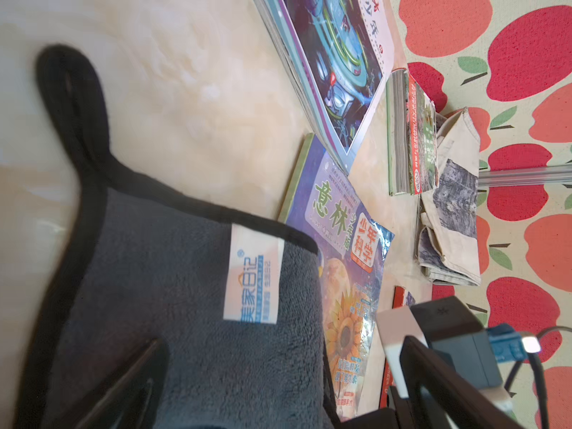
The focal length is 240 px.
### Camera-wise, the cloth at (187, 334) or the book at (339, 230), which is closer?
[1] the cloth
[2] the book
1

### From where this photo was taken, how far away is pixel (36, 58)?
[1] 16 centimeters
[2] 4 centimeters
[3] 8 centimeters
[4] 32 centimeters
3

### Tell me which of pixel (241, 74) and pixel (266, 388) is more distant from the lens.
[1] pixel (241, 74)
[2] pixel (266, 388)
1

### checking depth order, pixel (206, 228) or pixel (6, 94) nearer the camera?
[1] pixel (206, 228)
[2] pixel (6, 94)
2

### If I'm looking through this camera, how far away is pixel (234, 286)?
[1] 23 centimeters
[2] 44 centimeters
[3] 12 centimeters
3

